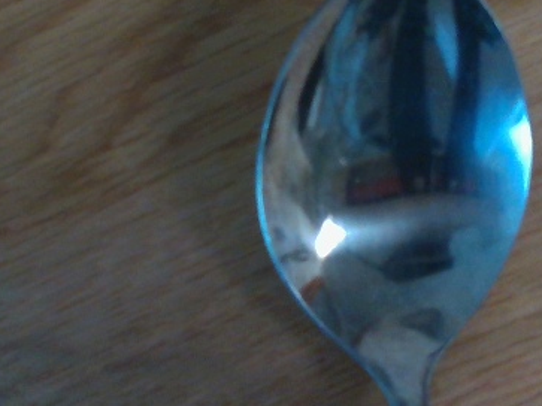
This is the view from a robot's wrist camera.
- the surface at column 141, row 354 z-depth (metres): 0.145
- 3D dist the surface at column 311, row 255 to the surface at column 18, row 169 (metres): 0.051
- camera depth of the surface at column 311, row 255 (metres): 0.129
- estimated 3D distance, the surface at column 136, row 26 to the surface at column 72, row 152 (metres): 0.023
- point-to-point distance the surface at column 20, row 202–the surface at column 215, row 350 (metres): 0.039
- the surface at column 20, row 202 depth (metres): 0.145
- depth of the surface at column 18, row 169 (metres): 0.145
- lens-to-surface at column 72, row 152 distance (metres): 0.145
